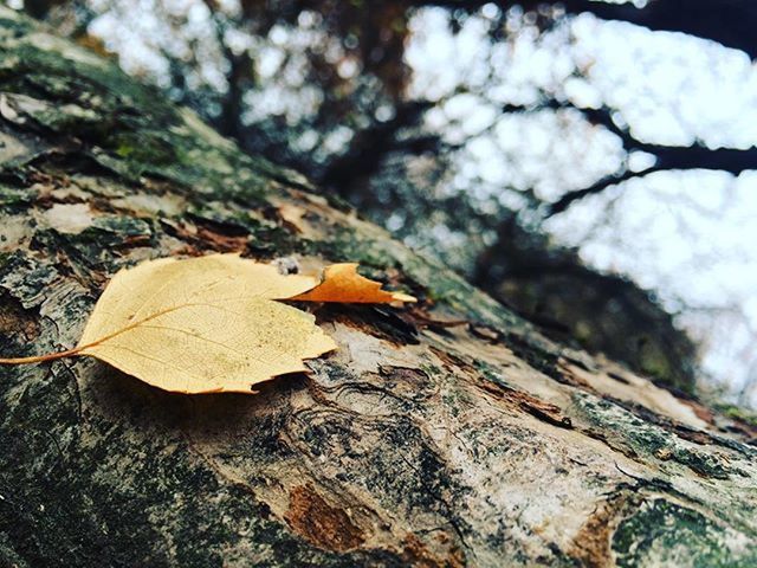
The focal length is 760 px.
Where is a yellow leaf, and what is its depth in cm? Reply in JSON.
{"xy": [202, 323], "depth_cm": 12.7}
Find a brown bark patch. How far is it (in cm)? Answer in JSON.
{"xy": [531, 405], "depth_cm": 13.4}
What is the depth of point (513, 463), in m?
0.116
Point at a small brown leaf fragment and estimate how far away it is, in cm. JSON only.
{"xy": [350, 288], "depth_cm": 14.7}
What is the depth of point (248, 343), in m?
0.124
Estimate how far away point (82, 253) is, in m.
0.152
